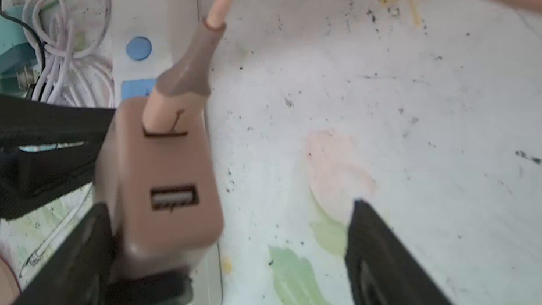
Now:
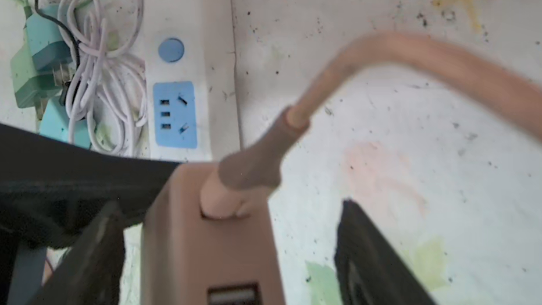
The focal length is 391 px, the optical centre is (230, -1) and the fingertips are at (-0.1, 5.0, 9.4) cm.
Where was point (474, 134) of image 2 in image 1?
[416, 118]
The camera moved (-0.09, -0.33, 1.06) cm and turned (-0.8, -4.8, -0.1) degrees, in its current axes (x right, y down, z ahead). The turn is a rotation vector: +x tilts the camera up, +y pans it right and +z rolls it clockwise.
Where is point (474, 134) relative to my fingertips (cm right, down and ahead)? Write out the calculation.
Same point in image 1: (416, 118)
Lens distortion: small
Corrected for the turn = (416, 118) rotated by (0.8, 4.8, 0.1) degrees = (457, 118)
Disparity in x = 457 − 474 = -17 px
Pixels from centre = 457 − 230 = 227 px
Depth = (focal length × move right − pixels from centre × move ahead) / disparity = (391 × (-0.09) − 227 × 1.06) / (-17) = (-35.19 − 240.62) / (-17) = -275.81 / (-17) = 16.2 cm
Right of the camera ≈ 10.1 cm
Down from the camera ≈ 5.2 cm
Offset = (right, down, depth) − fingertips = (10.1, 5.2, 16.2) − (-0.1, 5.0, 9.4) = (10.2, 0.2, 6.8) cm
Is that point where the fingertips would close? no
